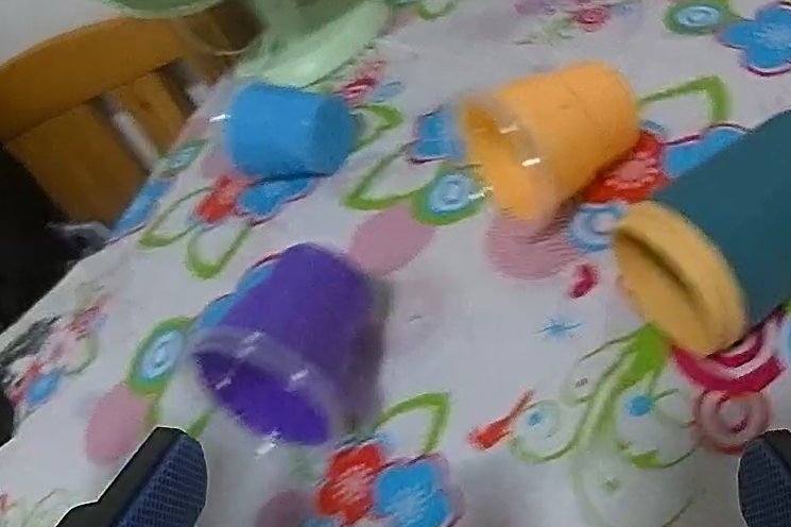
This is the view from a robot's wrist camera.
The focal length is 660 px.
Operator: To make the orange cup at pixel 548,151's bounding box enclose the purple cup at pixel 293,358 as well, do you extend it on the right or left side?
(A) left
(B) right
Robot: A
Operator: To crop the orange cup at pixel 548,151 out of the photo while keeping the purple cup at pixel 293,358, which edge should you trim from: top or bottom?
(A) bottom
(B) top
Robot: B
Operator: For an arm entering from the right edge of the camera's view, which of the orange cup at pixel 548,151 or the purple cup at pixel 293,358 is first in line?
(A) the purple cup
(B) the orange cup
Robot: B
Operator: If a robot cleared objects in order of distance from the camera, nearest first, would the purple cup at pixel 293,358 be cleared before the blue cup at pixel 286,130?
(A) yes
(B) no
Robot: A
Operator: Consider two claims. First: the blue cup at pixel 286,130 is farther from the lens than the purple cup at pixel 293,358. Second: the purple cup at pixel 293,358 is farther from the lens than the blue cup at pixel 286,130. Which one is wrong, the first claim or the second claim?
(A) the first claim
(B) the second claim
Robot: B
